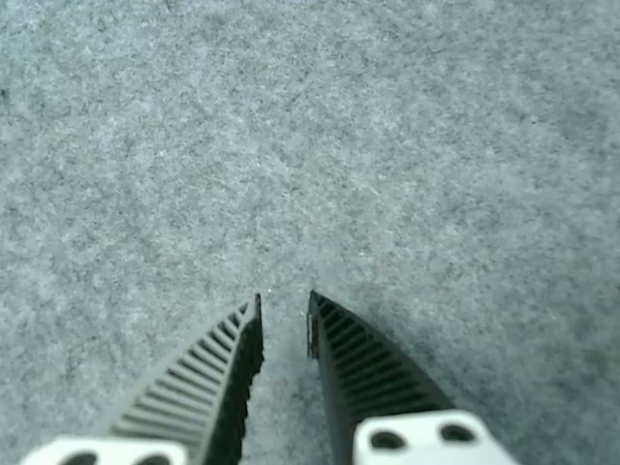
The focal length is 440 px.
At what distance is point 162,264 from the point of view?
176 mm

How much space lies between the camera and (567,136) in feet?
0.58

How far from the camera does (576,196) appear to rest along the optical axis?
171mm

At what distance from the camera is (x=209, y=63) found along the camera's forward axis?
195mm

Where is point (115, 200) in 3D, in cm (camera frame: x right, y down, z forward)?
(-7.7, -1.1, 18.4)

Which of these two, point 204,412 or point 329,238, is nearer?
point 204,412

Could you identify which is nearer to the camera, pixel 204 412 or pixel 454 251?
pixel 204 412

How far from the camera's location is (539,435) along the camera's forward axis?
0.15 metres

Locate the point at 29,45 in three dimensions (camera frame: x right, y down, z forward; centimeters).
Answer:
(-12.6, -8.4, 20.5)

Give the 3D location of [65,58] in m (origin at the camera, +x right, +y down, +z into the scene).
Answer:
(-0.107, -0.077, 0.201)

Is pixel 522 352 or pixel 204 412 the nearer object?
pixel 204 412

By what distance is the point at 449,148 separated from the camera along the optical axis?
178 millimetres

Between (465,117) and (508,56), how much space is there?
0.03 meters

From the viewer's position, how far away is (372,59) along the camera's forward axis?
19.0cm

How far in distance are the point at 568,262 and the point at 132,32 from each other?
0.680 feet

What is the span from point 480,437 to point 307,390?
0.320 ft

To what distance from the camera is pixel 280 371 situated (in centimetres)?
16.3

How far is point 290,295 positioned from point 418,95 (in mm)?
98

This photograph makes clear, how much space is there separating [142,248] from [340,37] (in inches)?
4.86

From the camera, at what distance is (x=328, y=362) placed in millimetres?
98

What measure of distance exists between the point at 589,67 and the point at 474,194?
74mm
